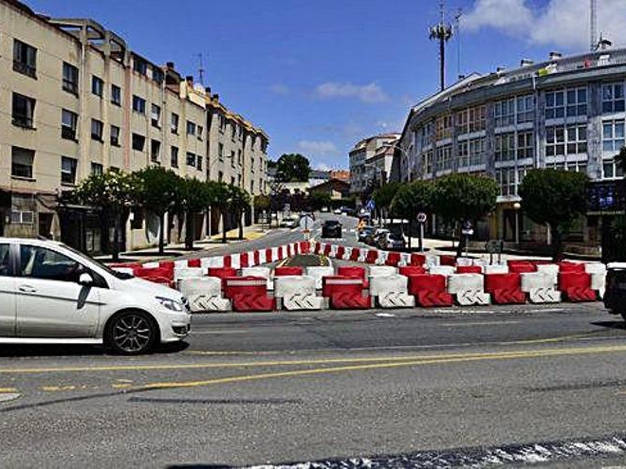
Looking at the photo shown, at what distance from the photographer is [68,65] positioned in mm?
42705

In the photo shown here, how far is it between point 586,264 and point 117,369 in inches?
561

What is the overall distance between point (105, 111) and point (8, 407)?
142 ft

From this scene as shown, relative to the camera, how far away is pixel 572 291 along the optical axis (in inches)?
745

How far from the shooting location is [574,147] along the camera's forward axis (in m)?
53.1

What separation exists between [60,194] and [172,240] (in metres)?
22.0

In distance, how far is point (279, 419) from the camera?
660 cm

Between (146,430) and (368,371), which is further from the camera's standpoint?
(368,371)

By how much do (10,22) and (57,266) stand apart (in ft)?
101

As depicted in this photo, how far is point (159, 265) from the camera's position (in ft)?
69.4

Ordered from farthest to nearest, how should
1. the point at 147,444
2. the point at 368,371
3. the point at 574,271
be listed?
the point at 574,271 > the point at 368,371 > the point at 147,444

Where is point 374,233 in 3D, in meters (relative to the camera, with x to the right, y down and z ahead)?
(5.31, -0.08, 66.19)

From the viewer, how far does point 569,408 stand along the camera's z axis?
22.9 feet

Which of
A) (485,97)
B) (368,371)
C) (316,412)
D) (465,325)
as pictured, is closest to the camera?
(316,412)

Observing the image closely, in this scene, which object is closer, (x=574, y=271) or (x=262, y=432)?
(x=262, y=432)

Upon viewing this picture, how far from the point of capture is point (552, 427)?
6.32 meters

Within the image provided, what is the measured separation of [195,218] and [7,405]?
2563 inches

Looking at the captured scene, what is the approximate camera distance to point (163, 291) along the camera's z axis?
33.8 ft

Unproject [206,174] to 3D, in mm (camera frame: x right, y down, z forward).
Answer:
(-10142, -5680, 72695)

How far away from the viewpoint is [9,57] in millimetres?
36653

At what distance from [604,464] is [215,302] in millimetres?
11862

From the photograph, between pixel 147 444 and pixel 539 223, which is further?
pixel 539 223

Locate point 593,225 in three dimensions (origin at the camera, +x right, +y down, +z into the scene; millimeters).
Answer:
(19353, -588, 52450)
